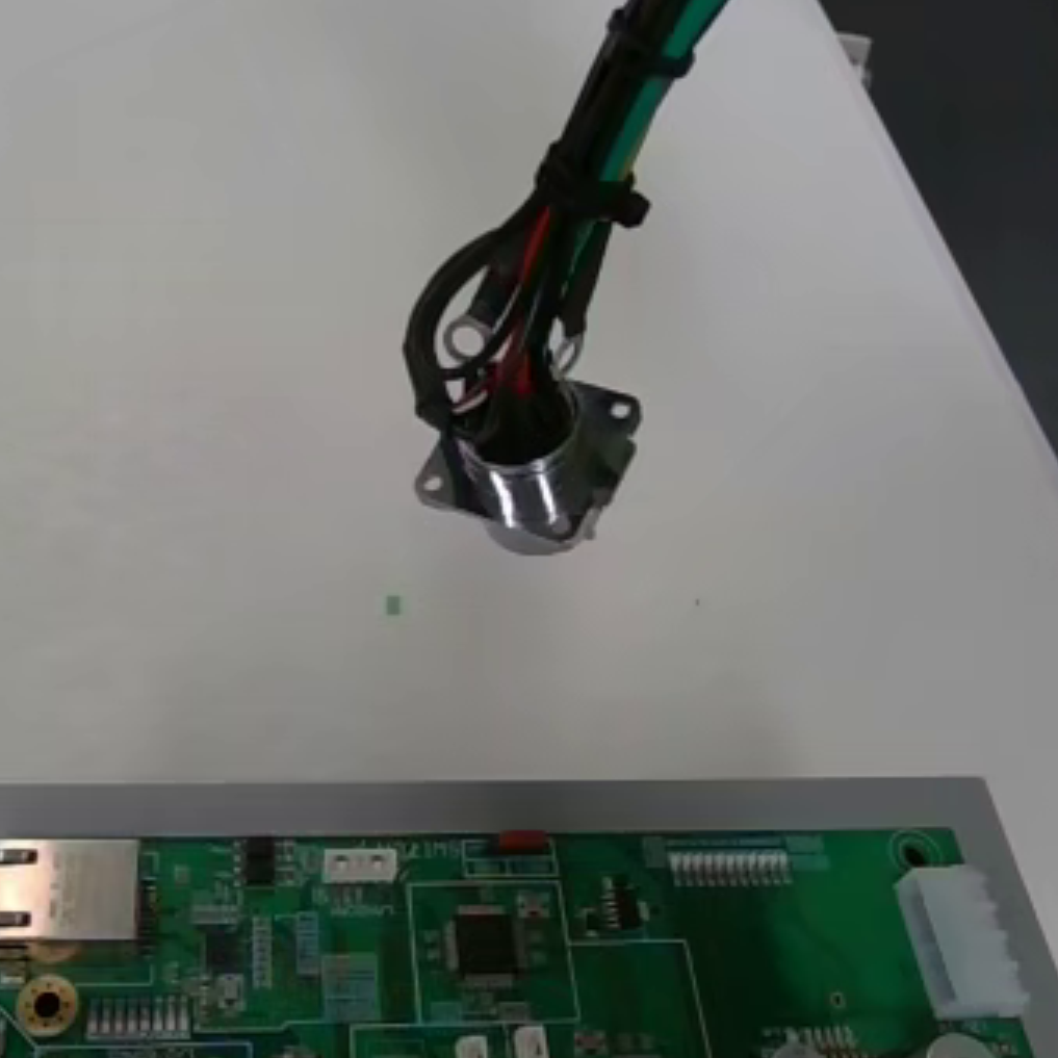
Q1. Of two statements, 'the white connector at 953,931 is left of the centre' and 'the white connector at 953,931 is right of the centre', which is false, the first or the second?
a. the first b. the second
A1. a.

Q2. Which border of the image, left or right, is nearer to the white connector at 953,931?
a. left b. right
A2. b.

